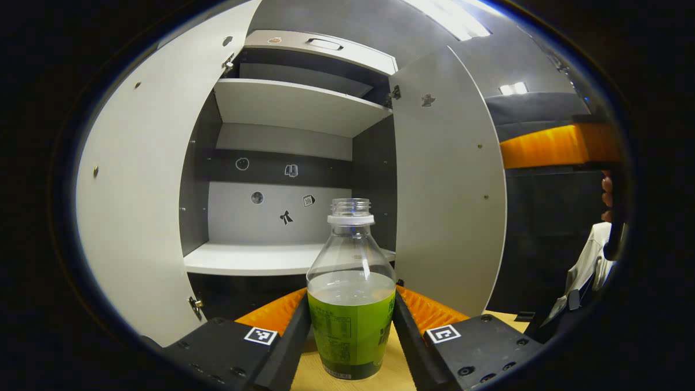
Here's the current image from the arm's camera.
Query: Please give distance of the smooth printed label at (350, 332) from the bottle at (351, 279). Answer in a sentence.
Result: I'd say 4.3 centimeters.
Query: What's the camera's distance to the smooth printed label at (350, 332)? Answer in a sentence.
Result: I'd say 8.8 centimeters.
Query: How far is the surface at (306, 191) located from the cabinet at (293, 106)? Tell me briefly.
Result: Estimated: 31.4 centimeters.
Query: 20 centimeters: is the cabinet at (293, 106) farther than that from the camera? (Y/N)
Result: Y
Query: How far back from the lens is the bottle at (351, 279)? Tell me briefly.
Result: Around 10.1 centimeters.
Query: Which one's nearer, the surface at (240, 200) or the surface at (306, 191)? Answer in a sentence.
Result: The surface at (240, 200) is closest.
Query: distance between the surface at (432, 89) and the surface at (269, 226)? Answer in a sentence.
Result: I'd say 63.9 centimeters.
